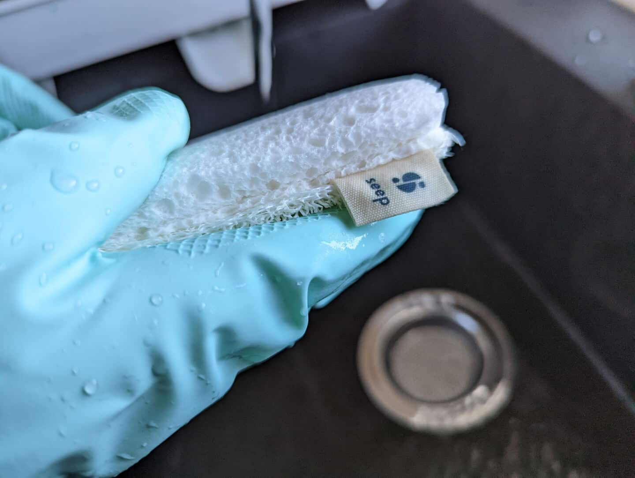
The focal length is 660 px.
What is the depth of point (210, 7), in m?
0.197
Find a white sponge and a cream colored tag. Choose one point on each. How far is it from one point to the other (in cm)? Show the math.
White sponge: at (288, 162), depth ~ 16.4 cm
Cream colored tag: at (396, 188), depth ~ 16.1 cm
Offset across the image ~ 2.8 cm
Depth offset = 16.4 - 16.1 = 0.3 cm
Straight-line distance = sqrt(offset across the image**2 + depth offset**2) = sqrt(2.8**2 + 0.3**2) = 2.8 cm
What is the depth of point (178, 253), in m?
0.144
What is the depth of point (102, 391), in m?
0.134
